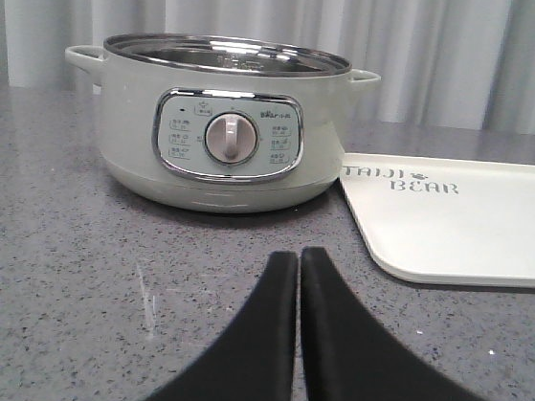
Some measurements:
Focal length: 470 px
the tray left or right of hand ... Right.
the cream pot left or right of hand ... Left.
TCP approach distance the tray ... 28.7 centimetres.
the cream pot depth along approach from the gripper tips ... 24.1 centimetres.
